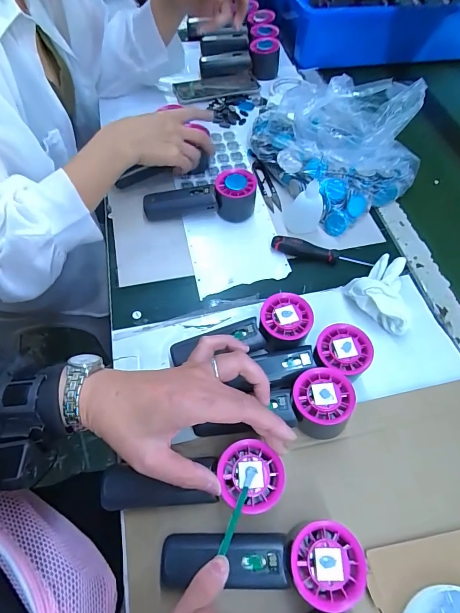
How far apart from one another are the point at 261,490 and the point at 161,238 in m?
0.348

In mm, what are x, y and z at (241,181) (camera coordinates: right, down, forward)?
(15, -172, 486)

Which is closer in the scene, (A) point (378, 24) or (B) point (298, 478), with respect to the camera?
(B) point (298, 478)

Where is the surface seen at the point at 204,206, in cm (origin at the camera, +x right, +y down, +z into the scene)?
(-3.5, -14.1, 49.8)

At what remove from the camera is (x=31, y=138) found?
39.8 cm

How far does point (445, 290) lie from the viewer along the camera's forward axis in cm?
47.5

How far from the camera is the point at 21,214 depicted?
37.3 centimetres

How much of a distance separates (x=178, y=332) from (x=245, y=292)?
10.1 centimetres

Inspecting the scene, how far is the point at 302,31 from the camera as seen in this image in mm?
702

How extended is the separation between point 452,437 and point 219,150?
1.716 ft

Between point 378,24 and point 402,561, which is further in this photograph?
point 378,24

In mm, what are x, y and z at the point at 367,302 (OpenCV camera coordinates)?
(165, -5, 424)

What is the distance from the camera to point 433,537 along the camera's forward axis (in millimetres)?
322

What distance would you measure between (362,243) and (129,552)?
46.2 centimetres

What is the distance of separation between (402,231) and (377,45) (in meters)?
0.499

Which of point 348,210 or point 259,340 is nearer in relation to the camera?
point 259,340

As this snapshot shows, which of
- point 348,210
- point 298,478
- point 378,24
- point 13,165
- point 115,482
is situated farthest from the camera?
point 378,24

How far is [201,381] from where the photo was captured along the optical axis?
29.2cm

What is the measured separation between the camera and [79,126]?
666mm

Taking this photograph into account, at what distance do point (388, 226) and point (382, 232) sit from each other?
0.024 meters

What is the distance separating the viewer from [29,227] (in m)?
0.371

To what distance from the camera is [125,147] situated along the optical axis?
42.8cm

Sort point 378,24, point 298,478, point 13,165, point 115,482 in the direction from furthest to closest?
1. point 378,24
2. point 13,165
3. point 298,478
4. point 115,482
